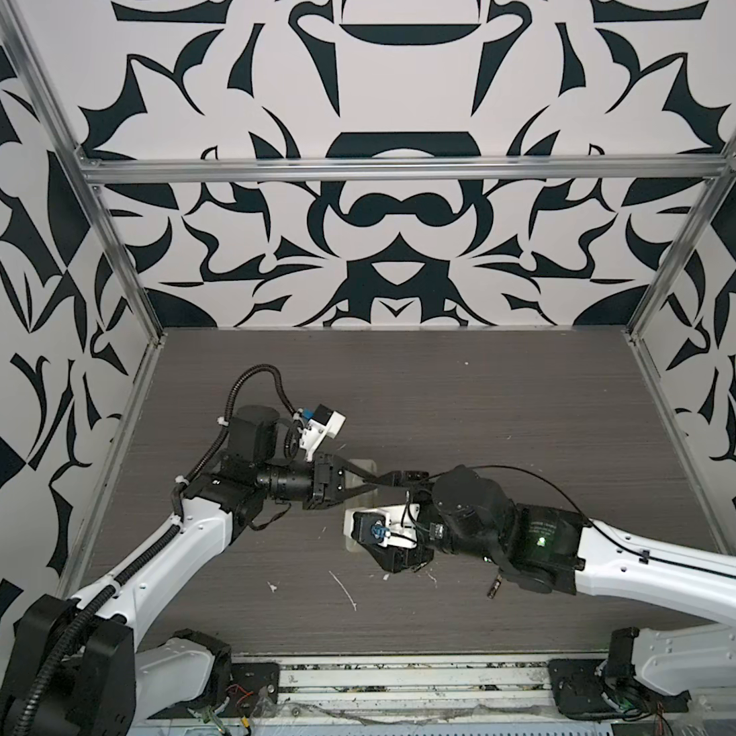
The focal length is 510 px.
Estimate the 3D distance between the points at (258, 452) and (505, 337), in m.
0.761
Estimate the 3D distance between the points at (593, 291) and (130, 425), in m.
1.094
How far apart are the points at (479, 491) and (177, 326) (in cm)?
99.0
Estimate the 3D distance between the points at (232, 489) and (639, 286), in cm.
104.0
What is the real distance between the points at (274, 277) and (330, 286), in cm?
12.6
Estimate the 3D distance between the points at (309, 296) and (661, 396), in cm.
84.9
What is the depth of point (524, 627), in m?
0.817
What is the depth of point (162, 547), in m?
0.505
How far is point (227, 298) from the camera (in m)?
1.201
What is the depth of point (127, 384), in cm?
117.3
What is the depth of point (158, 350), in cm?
122.5
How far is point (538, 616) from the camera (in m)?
0.828
